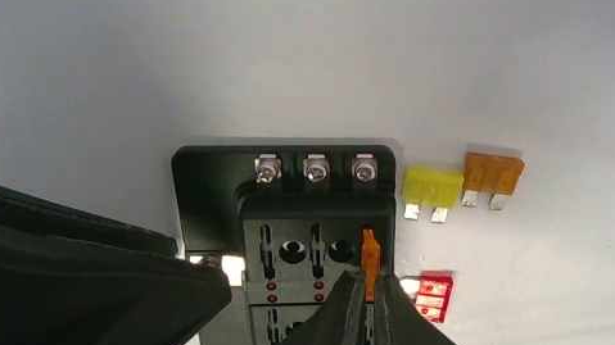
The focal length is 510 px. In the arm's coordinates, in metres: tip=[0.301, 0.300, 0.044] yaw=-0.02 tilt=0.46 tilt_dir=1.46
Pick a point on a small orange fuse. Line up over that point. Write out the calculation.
Small orange fuse: at (371, 255)
Going straight down, the gripper lands at: (359, 261)
Error right in the image ≈ 0.004 m
Error up in the image ≈ 0.006 m
Image right, in the arm's axes = (cos(yaw), sin(yaw)) = (cos(-0.02), sin(-0.02)) = (1.000, -0.020)
Image up, in the arm's axes = (-sin(yaw), cos(yaw)) = (0.020, 1.000)
Move = error right · image right + error up · image up = 0.004 · (1.000, -0.020) + 0.006 · (0.020, 1.000) = (0.004, 0.006) m
Target = tip + move = (0.301, 0.300) + (0.004, 0.006) = (0.305, 0.306) m
Distance to move = √(0.004² + 0.006²) = 0.007 m
Lined up before the move (within 0.02 m)? 0.007 < 0.02, so yes
